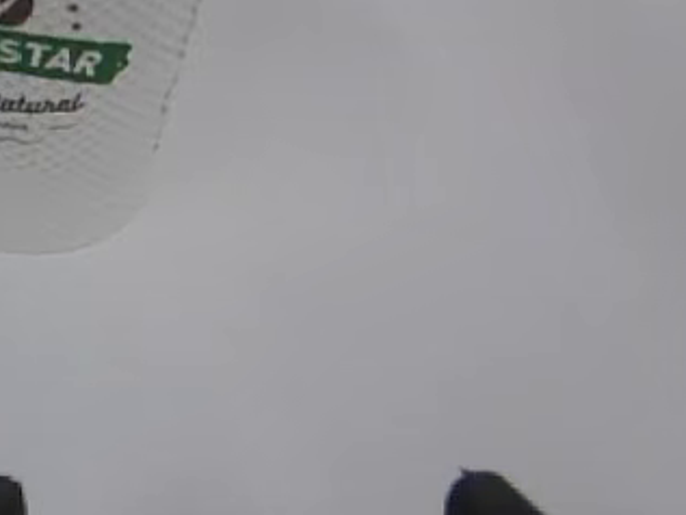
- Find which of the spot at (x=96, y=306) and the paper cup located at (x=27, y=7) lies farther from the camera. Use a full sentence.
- Of the two, the spot at (x=96, y=306) and the paper cup located at (x=27, y=7), the farther is the spot at (x=96, y=306).
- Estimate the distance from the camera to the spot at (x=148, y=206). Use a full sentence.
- In this image, the depth of the spot at (x=148, y=206) is roughly 26.2 centimetres.
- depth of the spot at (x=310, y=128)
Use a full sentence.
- The depth of the spot at (x=310, y=128) is 29.7 centimetres.
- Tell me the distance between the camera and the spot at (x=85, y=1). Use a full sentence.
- The distance between the lens and the spot at (x=85, y=1) is 18.9 centimetres.
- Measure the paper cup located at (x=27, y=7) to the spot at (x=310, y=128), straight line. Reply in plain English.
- Straight-line distance, the paper cup located at (x=27, y=7) to the spot at (x=310, y=128): 12.1 centimetres.
